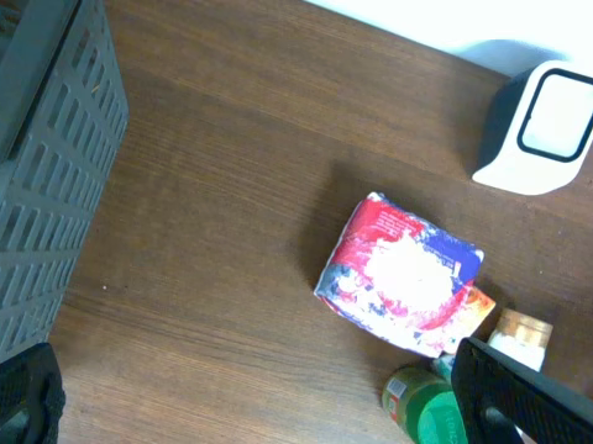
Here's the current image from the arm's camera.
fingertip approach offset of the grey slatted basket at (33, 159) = 6 in.
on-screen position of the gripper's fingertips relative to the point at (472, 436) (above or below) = Above.
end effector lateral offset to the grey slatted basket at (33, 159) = Left 5 in.
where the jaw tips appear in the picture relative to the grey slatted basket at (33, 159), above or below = Below.
